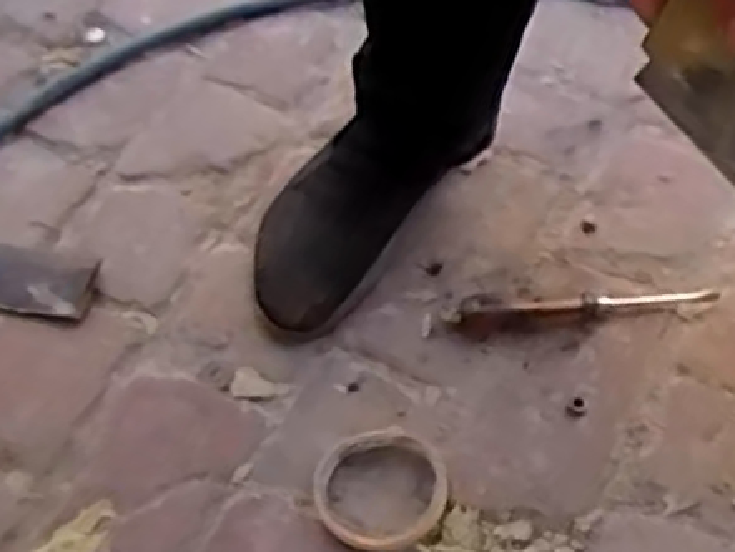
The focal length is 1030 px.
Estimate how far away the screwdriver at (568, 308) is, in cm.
78.8
